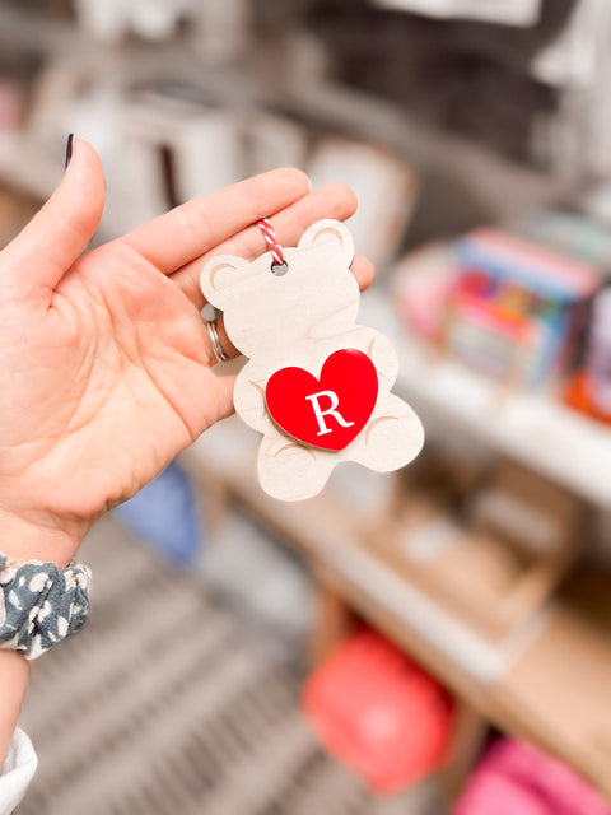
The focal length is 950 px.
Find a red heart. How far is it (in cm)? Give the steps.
Position in the image: (325, 400)
Endpoints: (271, 417), (377, 381)
Apparent span = √((377 − 271)² + (417 − 381)²) = 112 px
Physical span ≈ 4.3 cm
Depth = focal length × physical span / apparent span = 950 × 4.3 / 112 = 36.5 cm
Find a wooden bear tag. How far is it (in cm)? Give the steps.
Position in the image: (311, 366)
Endpoints: (267, 254), (344, 460)
Apparent span = √((344 − 267)² + (460 − 254)²) = 220 px
Physical span ≈ 8.4 cm
Depth = focal length × physical span / apparent span = 950 × 8.4 / 220 = 36.3 cm
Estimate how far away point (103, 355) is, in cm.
39.3
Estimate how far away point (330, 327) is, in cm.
36.2
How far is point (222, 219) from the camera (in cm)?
36.7
